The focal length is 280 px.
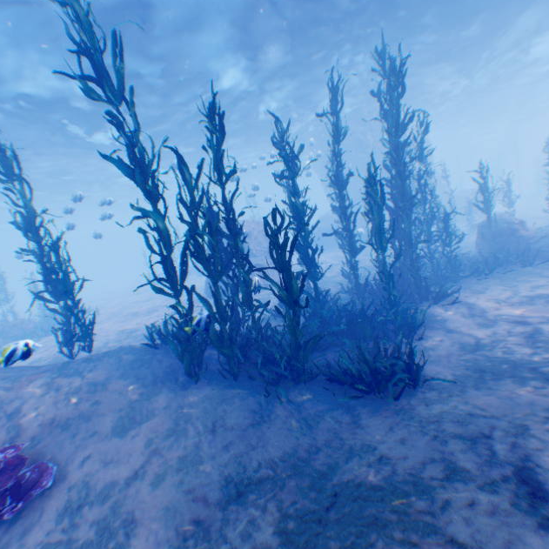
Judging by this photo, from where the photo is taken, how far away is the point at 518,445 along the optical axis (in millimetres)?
2981

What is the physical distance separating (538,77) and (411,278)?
118 ft

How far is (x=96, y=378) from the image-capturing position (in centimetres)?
617

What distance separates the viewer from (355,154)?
2896cm

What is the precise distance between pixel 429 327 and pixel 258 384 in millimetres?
4812

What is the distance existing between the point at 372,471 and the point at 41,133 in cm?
2540

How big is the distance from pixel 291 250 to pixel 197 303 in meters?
12.5

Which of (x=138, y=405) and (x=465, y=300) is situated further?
(x=465, y=300)

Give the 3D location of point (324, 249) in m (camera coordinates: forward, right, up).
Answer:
(29.23, 5.28, 2.66)

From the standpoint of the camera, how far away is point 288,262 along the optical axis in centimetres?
560

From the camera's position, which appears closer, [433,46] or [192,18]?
[192,18]

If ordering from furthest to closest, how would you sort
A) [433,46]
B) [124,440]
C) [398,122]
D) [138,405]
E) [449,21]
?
[433,46] → [449,21] → [398,122] → [138,405] → [124,440]

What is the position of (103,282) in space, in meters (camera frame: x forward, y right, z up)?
(55.67, -34.10, -1.54)

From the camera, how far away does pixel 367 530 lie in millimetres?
2625

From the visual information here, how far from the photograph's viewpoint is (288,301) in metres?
5.39

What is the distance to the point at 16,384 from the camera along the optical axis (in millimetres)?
6151

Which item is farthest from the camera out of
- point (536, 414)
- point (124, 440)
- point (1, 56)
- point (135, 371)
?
point (1, 56)

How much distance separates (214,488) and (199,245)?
4.01m

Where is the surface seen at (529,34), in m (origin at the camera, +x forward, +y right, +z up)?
(19.16, 17.63, 16.62)

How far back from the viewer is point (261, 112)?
22.6 m

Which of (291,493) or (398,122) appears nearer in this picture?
(291,493)

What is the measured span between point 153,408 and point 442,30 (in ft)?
78.3

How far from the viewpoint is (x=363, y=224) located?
2619 centimetres
